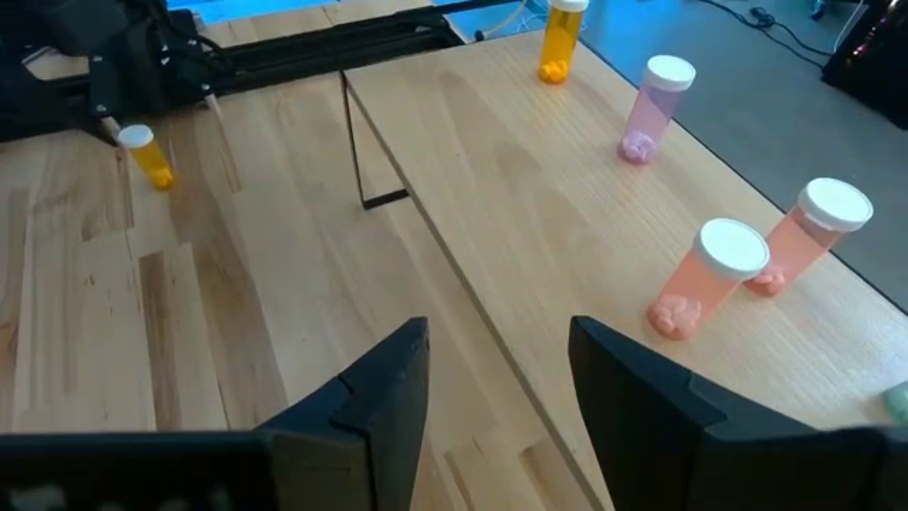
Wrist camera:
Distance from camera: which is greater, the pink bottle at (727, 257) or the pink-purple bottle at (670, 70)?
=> pink-purple bottle
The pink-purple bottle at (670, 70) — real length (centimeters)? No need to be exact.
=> 6
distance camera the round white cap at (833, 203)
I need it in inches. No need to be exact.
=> 8
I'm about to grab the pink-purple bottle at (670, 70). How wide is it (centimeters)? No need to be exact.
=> 2
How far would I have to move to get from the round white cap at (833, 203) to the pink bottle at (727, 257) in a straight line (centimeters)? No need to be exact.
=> 7
